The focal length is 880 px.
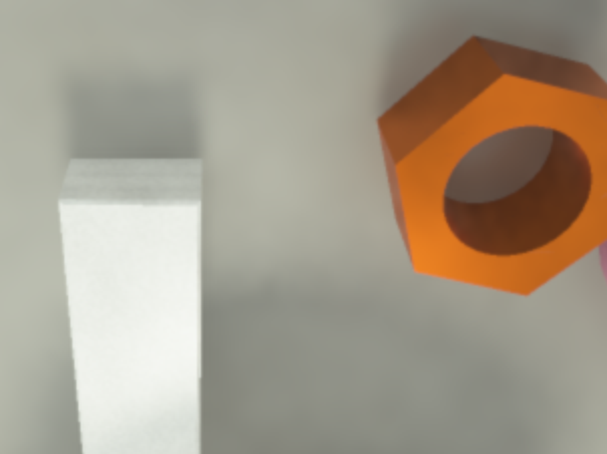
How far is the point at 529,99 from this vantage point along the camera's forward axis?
0.126m

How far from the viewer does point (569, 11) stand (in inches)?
5.46

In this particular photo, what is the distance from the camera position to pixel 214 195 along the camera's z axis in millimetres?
148

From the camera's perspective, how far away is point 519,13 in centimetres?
13.8

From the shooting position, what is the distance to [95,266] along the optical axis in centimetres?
13.4

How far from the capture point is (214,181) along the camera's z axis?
146 mm

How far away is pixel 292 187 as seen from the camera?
148 millimetres
